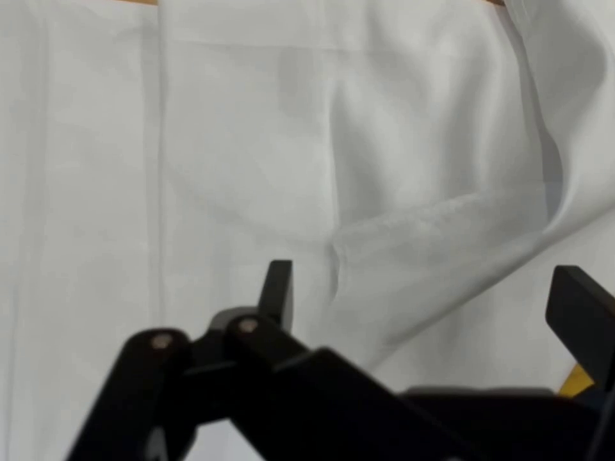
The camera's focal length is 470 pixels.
Query: camera to the spot at (478, 70) distance pls
Tell me briefly.
Result: The z-distance from the camera to the spot at (478, 70) is 9.4 inches.
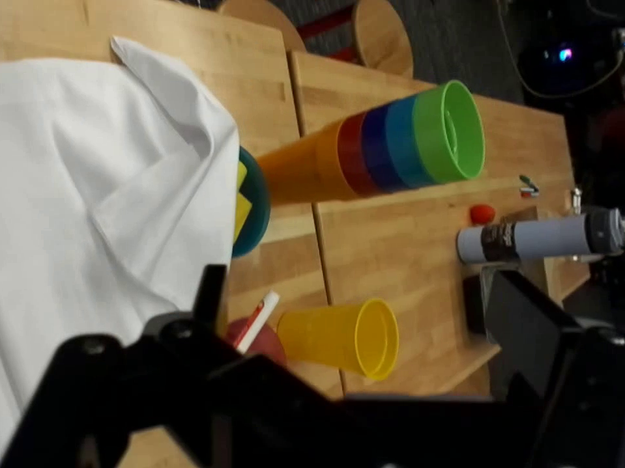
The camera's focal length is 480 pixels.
Query: camera to the spot at (286, 256) distance pls
Tell me briefly.
Result: The z-distance from the camera to the spot at (286, 256) is 24.0 inches.
